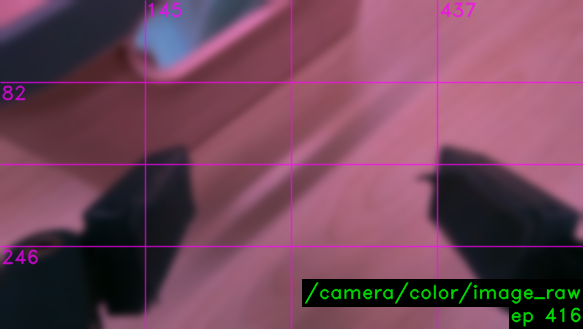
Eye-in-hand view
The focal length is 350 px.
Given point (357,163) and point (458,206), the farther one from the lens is point (357,163).
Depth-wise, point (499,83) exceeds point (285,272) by 3.3 cm.
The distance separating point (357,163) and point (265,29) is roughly 6.9 cm.
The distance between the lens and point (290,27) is 14.5 cm.
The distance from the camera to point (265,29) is 13.3 cm.
